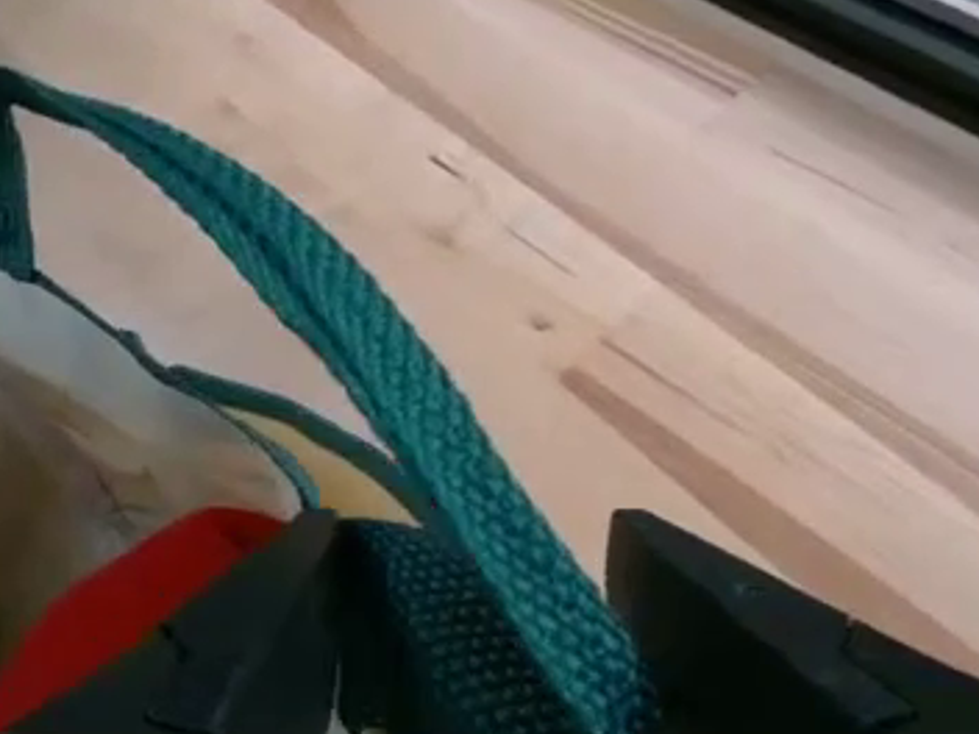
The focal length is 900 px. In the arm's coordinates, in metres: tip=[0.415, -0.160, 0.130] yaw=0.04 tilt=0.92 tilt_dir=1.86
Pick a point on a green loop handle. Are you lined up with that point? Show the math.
Green loop handle: at (304, 276)
Spot straight below the gripper: (491, 538)
Offset right in the image ≈ -0.013 m
Offset up in the image ≈ 0.023 m
Image right, in the arm's axes = (cos(yaw), sin(yaw)) = (cos(0.04), sin(0.04)) = (0.999, 0.040)
Image up, in the arm's axes = (-sin(yaw), cos(yaw)) = (-0.040, 0.999)
Move = offset right × image right + offset up × image up = -0.013 × (0.999, 0.040) + 0.023 × (-0.040, 0.999) = (-0.014, 0.022) m
Goal = tip + move = (0.415, -0.160) + (-0.014, 0.022) = (0.401, -0.138) m
Distance to move = √((-0.014)² + 0.022²) = 0.026 m
Lined up (within 0.02 m)? 0.026 ≥ 0.02, so no
